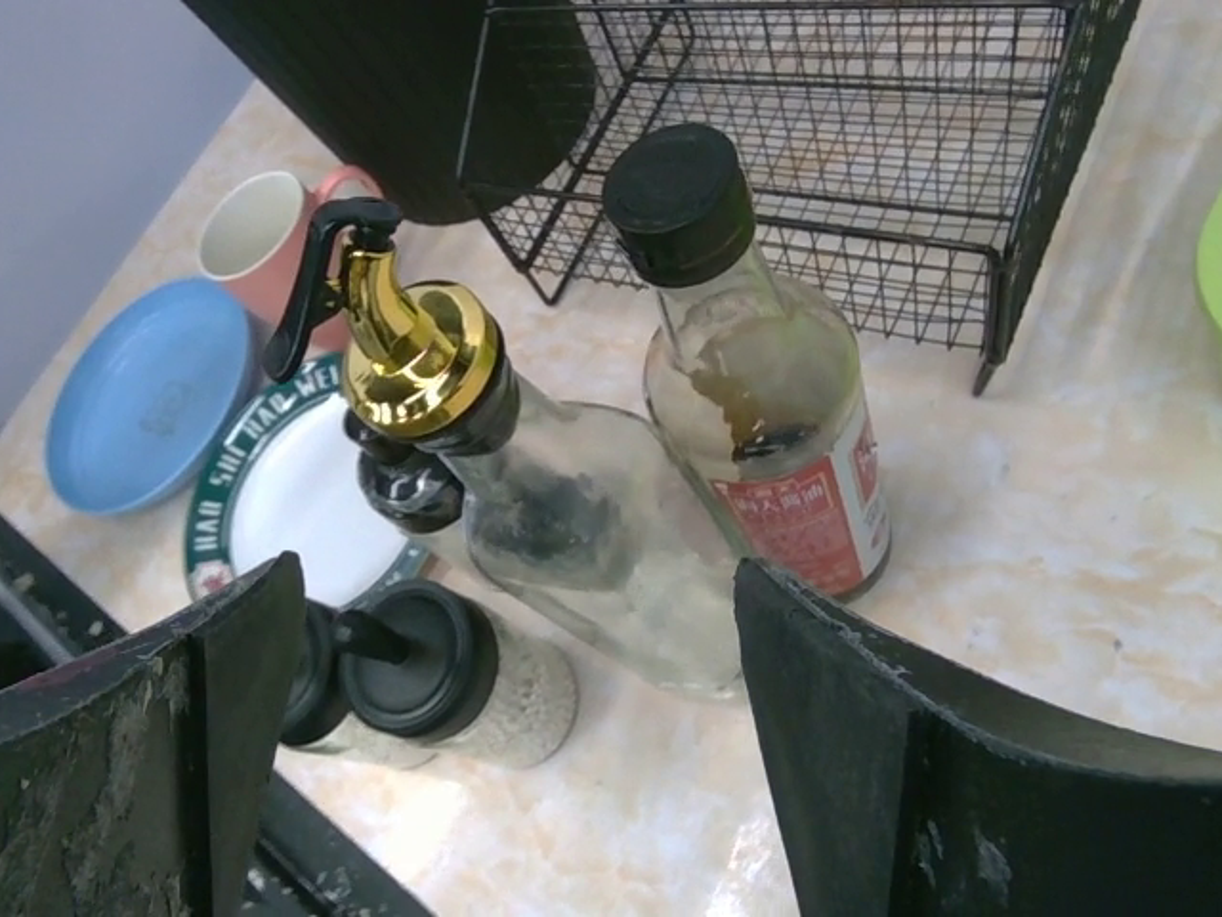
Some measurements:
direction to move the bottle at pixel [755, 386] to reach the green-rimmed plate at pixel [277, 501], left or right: left
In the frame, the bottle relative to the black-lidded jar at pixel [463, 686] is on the right.
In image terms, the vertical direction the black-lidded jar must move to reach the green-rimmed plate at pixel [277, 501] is up.
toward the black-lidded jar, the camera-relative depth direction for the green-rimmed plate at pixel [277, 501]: closer
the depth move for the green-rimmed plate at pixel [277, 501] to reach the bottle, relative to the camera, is closer
